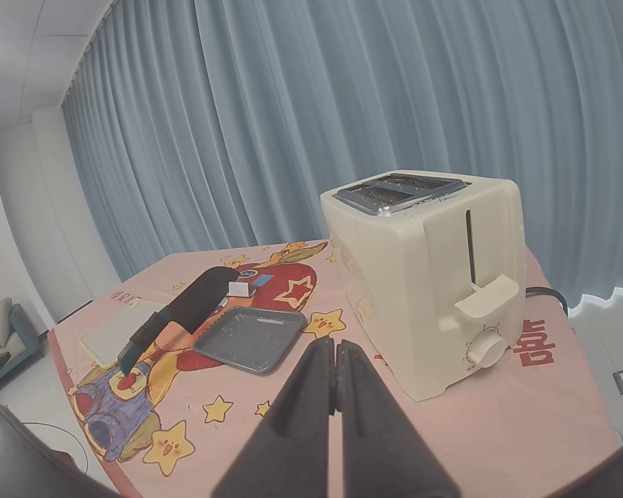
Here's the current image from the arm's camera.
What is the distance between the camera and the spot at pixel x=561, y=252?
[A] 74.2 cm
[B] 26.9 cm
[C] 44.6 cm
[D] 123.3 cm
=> [A] 74.2 cm
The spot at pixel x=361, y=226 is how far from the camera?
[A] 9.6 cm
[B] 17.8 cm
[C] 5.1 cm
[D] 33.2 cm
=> [B] 17.8 cm
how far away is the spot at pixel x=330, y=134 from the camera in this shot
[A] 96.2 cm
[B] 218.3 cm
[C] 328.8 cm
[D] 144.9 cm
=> [A] 96.2 cm
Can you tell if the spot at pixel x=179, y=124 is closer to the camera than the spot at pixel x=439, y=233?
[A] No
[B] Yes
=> [A] No
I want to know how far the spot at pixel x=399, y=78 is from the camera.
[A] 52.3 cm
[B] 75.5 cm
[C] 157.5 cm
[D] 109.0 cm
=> [B] 75.5 cm
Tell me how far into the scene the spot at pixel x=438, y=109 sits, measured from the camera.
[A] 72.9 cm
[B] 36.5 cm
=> [A] 72.9 cm
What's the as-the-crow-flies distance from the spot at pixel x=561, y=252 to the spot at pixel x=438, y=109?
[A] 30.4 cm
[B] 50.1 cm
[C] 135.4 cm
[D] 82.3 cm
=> [D] 82.3 cm
